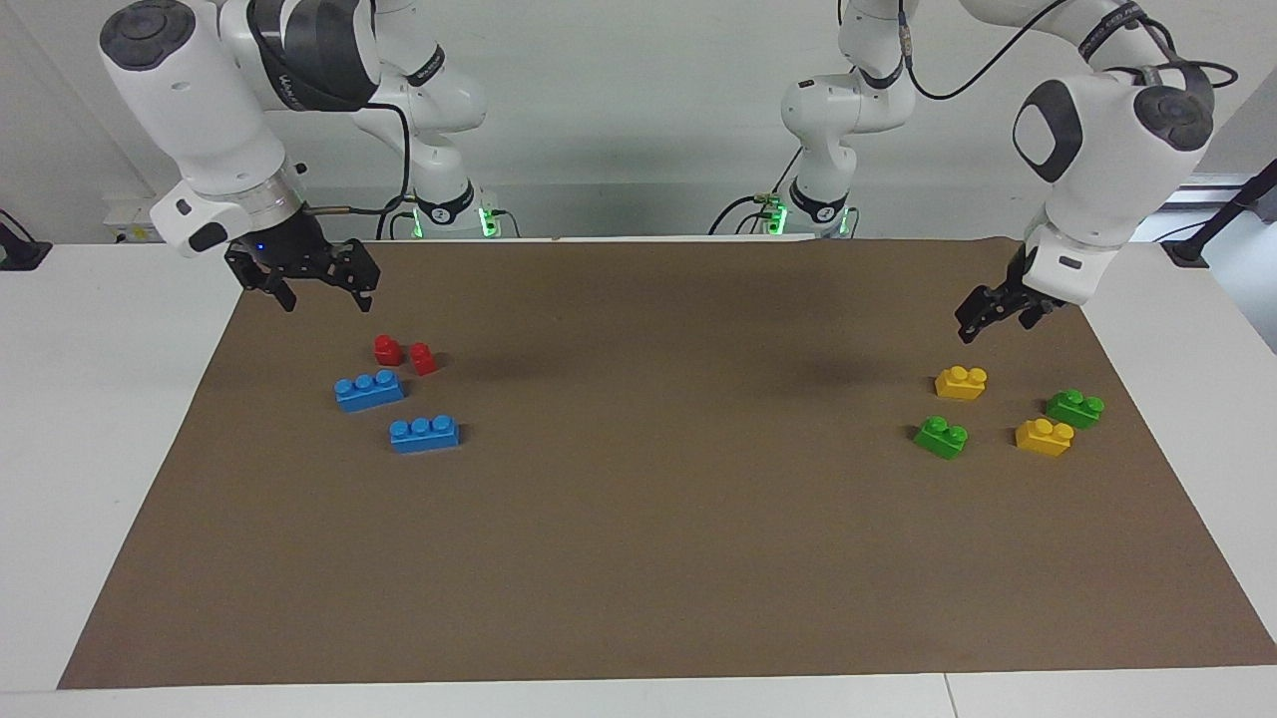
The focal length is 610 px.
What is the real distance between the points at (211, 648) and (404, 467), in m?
0.322
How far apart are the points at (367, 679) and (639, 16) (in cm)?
148.5
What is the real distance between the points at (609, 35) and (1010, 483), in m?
1.336
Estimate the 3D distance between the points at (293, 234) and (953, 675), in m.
0.935
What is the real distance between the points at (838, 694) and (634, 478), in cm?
39.2
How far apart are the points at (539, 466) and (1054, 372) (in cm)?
90.3
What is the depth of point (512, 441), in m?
0.975
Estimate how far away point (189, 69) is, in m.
0.462
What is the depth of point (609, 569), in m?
0.861
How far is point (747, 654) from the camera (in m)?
0.798
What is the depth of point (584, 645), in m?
0.804
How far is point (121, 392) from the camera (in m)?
1.009
